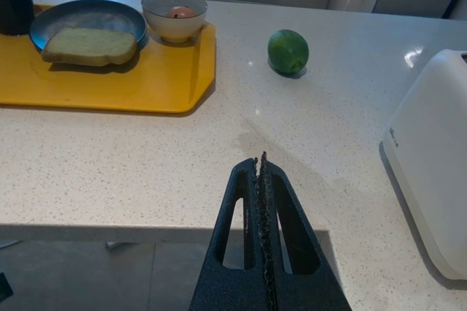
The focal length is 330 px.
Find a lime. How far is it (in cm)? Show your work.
Position in the image: (288, 50)
Edges: (283, 75), (292, 30)
Apparent size = √((292 - 283)² + (75 - 30)²) = 46 px
True size ≈ 7.4 cm
Depth = focal length · true size / apparent size = 330 · 7.4 / 46 = 53.1 cm
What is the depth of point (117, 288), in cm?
120.0
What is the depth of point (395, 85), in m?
0.60
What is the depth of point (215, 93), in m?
0.54
